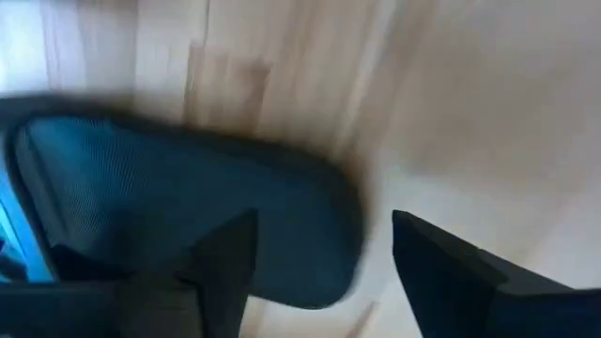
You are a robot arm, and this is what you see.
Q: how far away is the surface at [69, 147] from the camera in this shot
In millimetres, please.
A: 151
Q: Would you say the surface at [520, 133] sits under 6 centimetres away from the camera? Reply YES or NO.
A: NO.
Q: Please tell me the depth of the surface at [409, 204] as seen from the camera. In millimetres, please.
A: 143
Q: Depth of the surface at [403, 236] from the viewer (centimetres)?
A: 9.5
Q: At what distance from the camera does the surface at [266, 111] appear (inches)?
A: 5.8
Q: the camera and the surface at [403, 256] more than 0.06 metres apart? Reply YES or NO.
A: YES.
